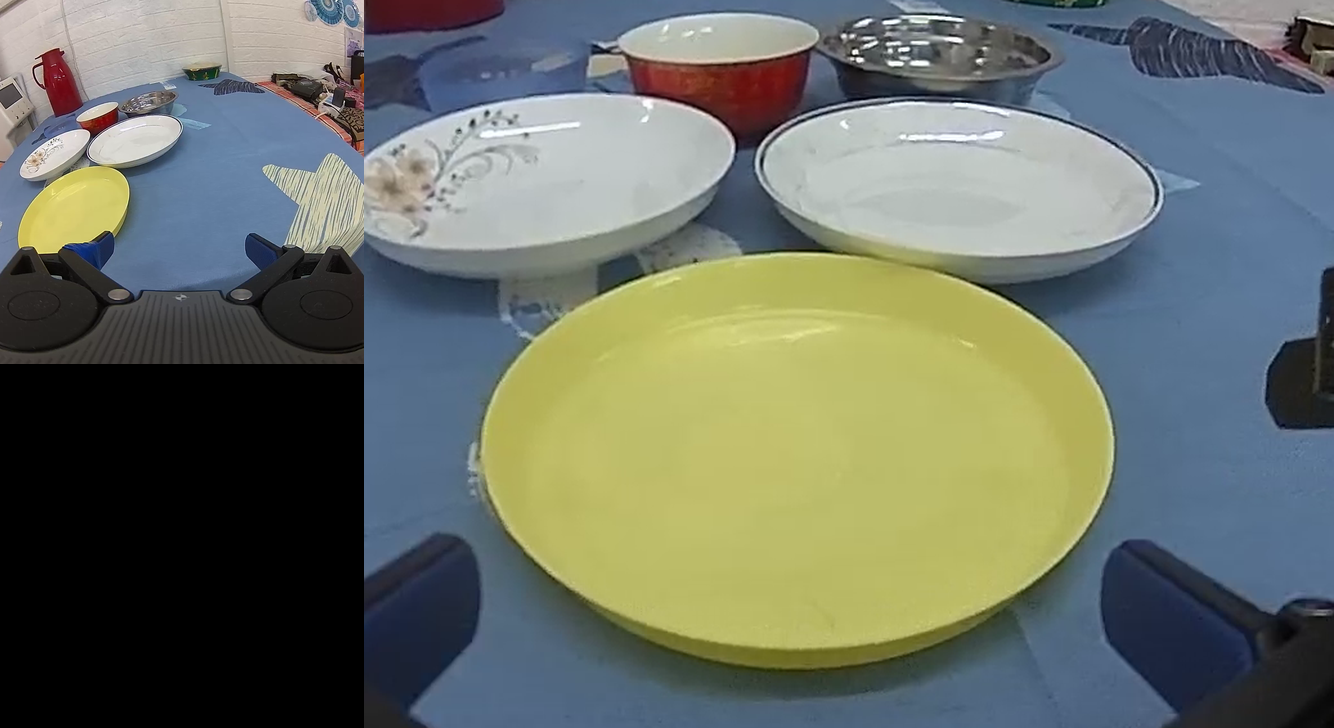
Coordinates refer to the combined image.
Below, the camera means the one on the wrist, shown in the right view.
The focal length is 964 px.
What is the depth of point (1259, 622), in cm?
9.4
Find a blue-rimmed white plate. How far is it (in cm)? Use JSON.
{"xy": [958, 194], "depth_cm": 43.9}
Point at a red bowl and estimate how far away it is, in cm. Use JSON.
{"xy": [720, 71], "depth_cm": 46.3}
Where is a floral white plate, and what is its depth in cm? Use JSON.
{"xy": [540, 187], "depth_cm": 45.2}
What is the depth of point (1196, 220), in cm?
43.5
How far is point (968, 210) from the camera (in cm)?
42.6
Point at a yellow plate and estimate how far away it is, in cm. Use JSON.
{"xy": [798, 450], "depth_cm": 28.6}
